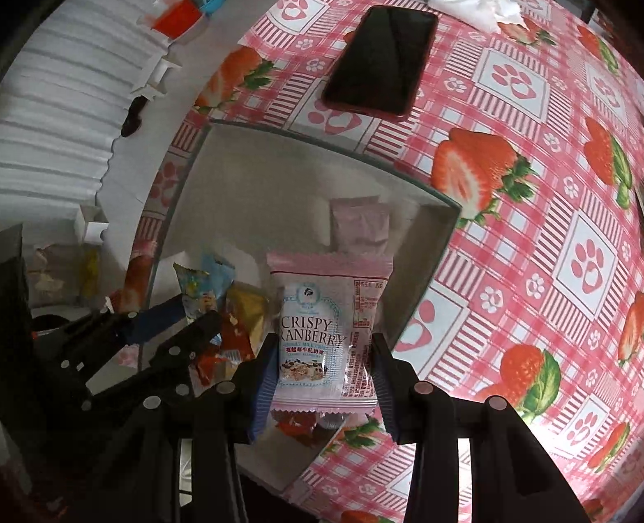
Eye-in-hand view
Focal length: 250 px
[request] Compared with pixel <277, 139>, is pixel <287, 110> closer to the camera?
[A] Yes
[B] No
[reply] [B]
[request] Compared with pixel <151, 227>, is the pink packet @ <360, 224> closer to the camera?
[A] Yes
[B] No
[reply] [A]
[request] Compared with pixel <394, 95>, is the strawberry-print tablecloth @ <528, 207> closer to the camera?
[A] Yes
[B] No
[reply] [A]
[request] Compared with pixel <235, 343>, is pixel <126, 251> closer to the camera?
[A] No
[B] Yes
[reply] [A]
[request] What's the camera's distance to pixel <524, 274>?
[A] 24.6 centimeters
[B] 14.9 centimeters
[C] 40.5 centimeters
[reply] [B]
